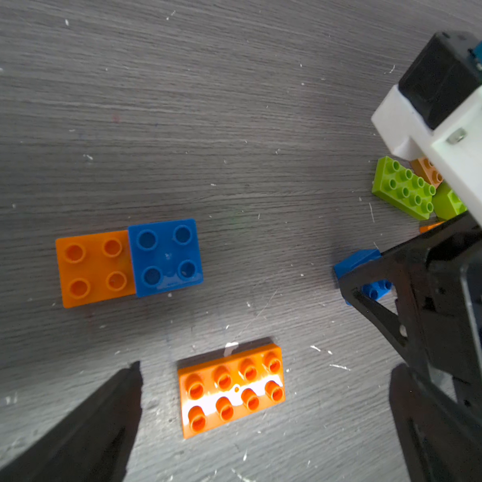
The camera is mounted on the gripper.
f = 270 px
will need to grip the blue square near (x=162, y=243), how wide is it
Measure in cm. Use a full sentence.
For the blue square near (x=162, y=243), the width is 3.1 cm.
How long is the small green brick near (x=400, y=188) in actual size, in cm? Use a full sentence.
The actual length of the small green brick near (x=400, y=188) is close to 6.1 cm.
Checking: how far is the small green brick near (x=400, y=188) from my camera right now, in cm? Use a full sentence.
The picture puts the small green brick near (x=400, y=188) at a depth of 23.0 cm.
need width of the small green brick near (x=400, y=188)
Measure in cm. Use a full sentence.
The small green brick near (x=400, y=188) has a width of 3.2 cm.
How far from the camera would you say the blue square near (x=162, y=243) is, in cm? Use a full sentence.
The picture puts the blue square near (x=162, y=243) at a depth of 12.9 cm.
